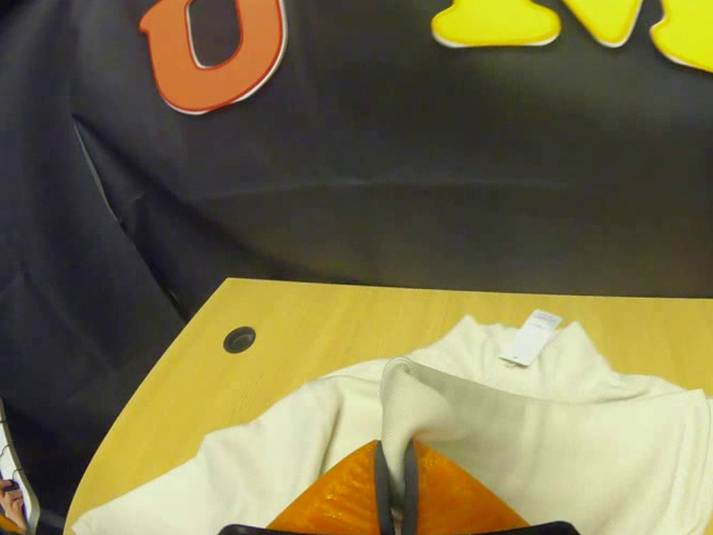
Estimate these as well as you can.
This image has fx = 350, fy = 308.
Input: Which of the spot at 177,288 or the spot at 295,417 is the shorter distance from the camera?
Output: spot at 295,417
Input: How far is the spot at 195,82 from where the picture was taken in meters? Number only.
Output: 0.40
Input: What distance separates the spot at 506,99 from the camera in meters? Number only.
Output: 0.28
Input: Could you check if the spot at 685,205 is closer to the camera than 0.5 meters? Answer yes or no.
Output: yes
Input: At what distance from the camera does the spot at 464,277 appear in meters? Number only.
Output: 0.45
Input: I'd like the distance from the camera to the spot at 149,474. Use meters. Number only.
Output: 0.31
